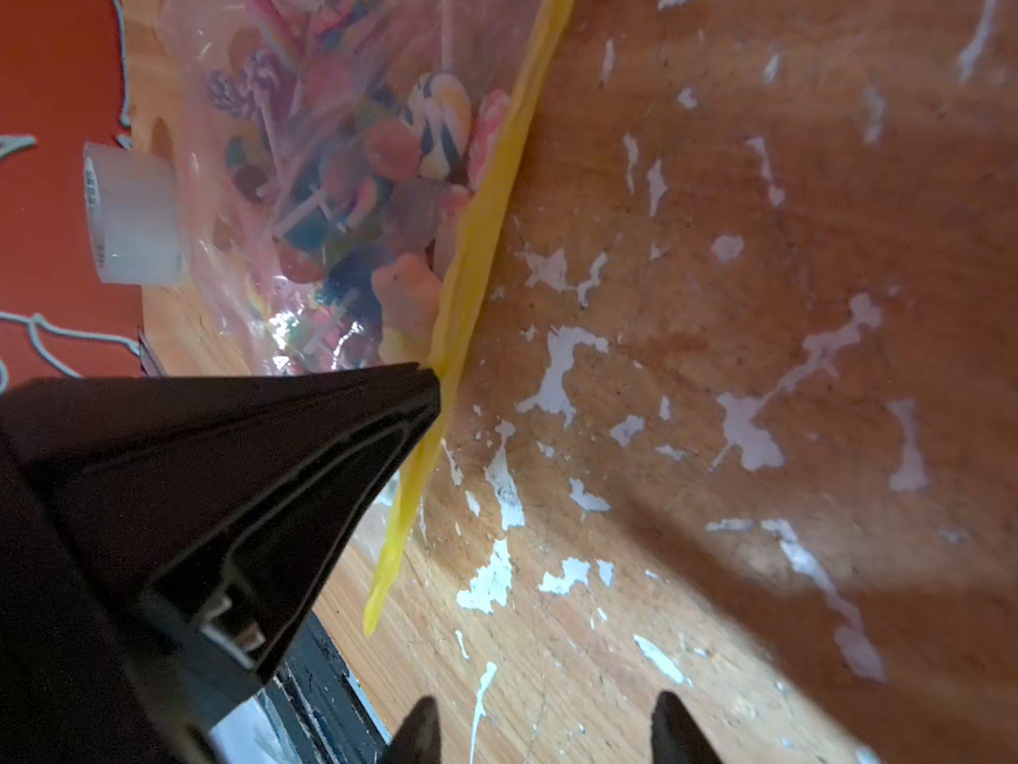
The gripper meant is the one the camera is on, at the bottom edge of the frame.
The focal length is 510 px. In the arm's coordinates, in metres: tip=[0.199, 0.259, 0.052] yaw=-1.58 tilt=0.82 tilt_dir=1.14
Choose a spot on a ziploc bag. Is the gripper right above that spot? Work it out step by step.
Ziploc bag: pixel (359, 94)
Where the gripper would land: (668, 636)
Offset right in the picture ≈ -0.110 m
Offset up in the picture ≈ 0.139 m
Picture right, in the arm's axes = (cos(yaw), sin(yaw)) = (cos(-1.58), sin(-1.58)) = (-0.009, -1.000)
Picture up, in the arm's axes = (-sin(yaw), cos(yaw)) = (1.000, -0.009)
Move = offset right × picture right + offset up × picture up = -0.110 × (-0.009, -1.000) + 0.139 × (1.000, -0.009) = (0.140, 0.109) m
Target = tip + move = (0.199, 0.259) + (0.140, 0.109) = (0.339, 0.368) m
Length of the move = √(0.140² + 0.109²) = 0.177 m
Lined up (within 0.02 m)? 0.177 ≥ 0.02, so no
